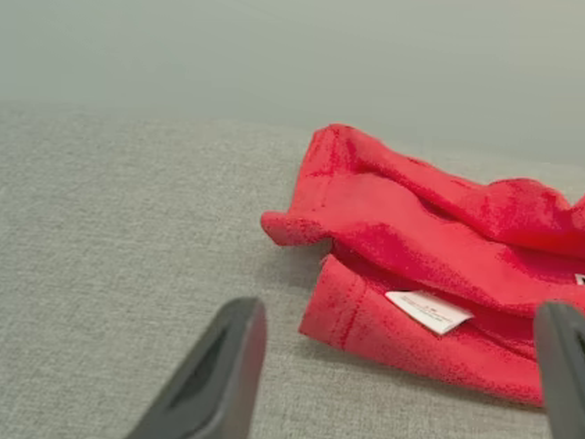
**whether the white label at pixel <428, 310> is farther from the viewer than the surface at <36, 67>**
no

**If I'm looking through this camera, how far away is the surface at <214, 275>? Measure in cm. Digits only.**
29.5

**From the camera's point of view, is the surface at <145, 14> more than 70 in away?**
no

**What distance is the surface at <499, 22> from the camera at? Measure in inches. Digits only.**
26.8

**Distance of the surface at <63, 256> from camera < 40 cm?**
yes

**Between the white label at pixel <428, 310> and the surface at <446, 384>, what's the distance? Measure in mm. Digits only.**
28

